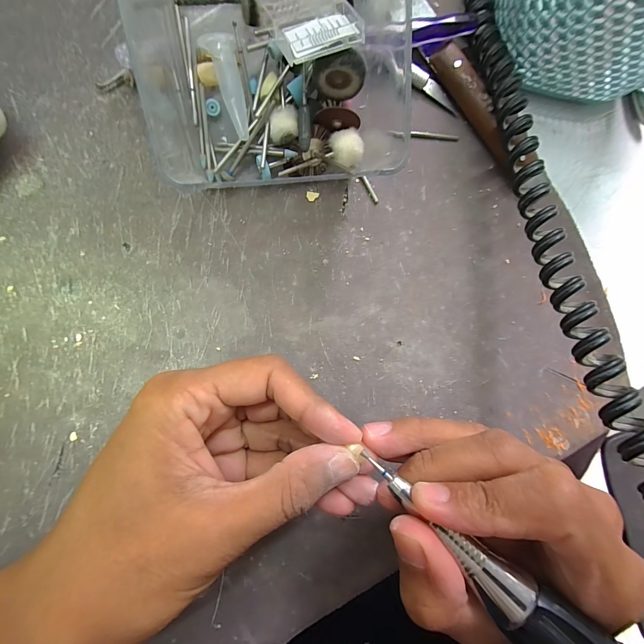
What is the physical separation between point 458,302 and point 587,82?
0.146m

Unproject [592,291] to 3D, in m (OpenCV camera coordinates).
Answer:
(0.167, -0.019, 0.195)

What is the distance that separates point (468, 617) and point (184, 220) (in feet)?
0.678

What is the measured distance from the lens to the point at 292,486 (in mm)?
112

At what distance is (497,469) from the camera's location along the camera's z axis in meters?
0.111

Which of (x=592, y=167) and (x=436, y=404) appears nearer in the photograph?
(x=436, y=404)

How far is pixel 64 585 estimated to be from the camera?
3.68 inches

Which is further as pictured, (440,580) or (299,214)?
(299,214)

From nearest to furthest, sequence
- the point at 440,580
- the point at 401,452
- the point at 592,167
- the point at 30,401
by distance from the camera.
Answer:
the point at 440,580 → the point at 401,452 → the point at 30,401 → the point at 592,167

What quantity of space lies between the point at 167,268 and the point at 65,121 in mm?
90

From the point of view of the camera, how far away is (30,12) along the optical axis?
16.2 centimetres

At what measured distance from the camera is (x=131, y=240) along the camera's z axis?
0.165 m

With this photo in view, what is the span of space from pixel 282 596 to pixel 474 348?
0.176 metres

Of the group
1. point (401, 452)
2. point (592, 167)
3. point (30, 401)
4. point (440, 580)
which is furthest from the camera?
point (592, 167)

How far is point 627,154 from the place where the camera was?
212 mm

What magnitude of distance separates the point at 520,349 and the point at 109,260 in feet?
0.788

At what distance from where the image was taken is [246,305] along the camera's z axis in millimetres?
172

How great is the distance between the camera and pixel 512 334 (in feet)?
0.641

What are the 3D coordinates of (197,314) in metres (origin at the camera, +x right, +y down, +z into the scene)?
(-0.067, -0.004, 0.169)

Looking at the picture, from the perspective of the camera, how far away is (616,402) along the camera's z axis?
0.128 metres

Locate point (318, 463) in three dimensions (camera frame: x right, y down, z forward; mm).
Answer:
(-1, 53, 119)

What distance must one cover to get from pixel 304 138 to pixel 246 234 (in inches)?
2.22

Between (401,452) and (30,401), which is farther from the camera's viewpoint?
(30,401)
